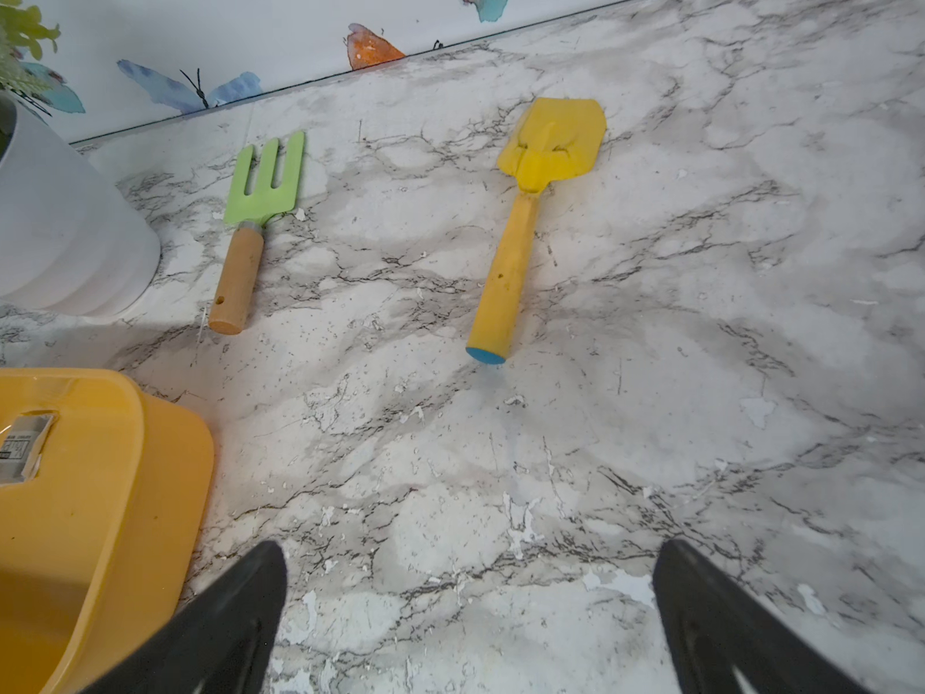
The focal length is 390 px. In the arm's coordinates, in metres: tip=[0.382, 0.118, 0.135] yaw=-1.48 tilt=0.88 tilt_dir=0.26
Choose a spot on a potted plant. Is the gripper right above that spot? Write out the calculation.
Potted plant: pixel (19, 227)
Where the gripper would land: (510, 543)
Offset right in the picture ≈ -0.298 m
Offset up in the picture ≈ 0.170 m
Picture right, in the arm's axes = (cos(yaw), sin(yaw)) = (cos(-1.48), sin(-1.48)) = (0.091, -0.996)
Picture up, in the arm's axes = (-sin(yaw), cos(yaw)) = (0.996, 0.091)
Move = offset right * picture right + offset up * picture up = -0.298 * (0.091, -0.996) + 0.170 * (0.996, 0.091) = (0.142, 0.312) m
Target = tip + move = (0.382, 0.118) + (0.142, 0.312) = (0.524, 0.430) m
Length of the move = sqrt(0.142^2 + 0.312^2) = 0.343 m
Lined up (within 0.02 m)? 0.343 >= 0.02, so no
